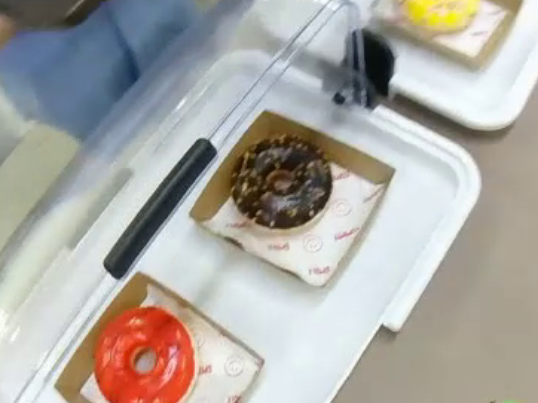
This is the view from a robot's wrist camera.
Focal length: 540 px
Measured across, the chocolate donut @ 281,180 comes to 3.5 inches.
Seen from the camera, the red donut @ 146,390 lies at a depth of 16.6 inches.
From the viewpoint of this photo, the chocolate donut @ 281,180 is 19.1 inches away.
